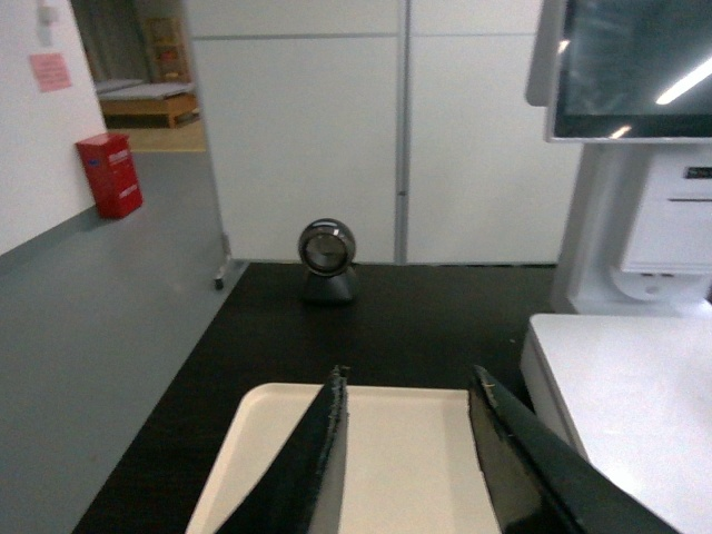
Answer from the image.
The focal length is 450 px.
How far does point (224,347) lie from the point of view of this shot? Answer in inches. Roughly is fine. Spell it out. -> Twenty-five inches.
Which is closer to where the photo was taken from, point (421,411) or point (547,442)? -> Point (547,442).
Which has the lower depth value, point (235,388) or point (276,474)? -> Point (276,474).
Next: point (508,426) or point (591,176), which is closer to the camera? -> Point (508,426).
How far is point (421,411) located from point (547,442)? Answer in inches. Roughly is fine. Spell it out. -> Eighteen inches.
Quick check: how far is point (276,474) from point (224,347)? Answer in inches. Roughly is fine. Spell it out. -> Twenty-four inches.
